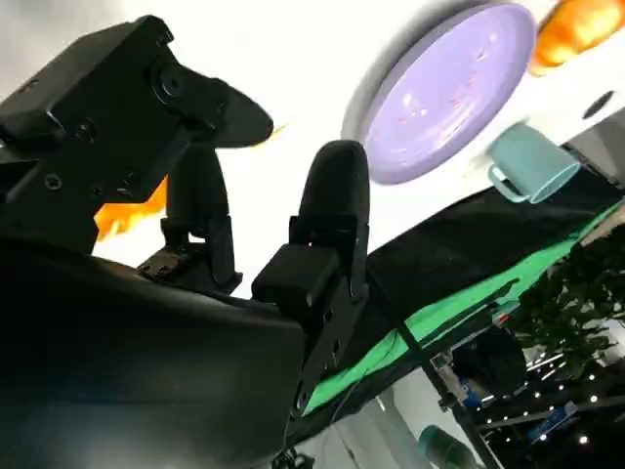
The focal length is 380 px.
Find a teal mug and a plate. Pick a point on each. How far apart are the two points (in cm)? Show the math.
Teal mug: at (527, 161), depth ≈ 51.4 cm
Plate: at (444, 88), depth ≈ 36.9 cm
Difference across the image ≈ 16.8 cm
Depth difference = 51.4 - 36.9 = 14.5 cm
Distance = √(difference across the image² + depth difference²) = √(16.8² + 14.5²) = 22.2 cm
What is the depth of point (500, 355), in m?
3.03
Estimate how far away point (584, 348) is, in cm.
363.8
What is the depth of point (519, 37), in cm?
34.3
